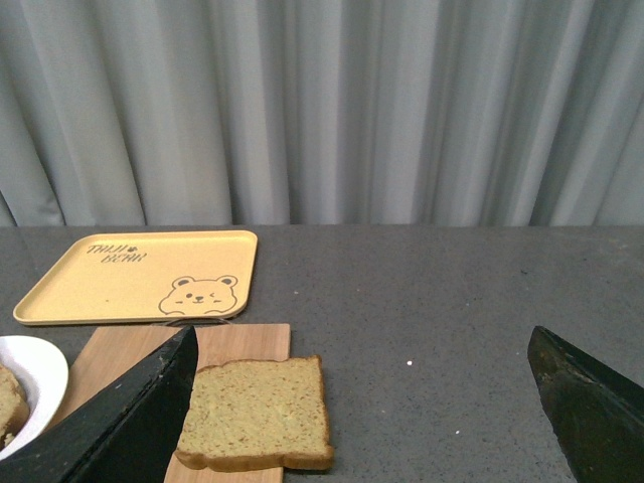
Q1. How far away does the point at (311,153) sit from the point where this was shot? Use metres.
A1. 0.715 metres

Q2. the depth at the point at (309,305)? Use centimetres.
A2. 55.6 centimetres

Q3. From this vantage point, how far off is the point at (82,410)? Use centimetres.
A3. 7.0 centimetres

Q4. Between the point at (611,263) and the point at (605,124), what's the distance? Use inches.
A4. 9.1 inches

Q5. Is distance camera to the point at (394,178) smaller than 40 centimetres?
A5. no

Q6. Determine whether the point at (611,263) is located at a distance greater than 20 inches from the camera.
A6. yes

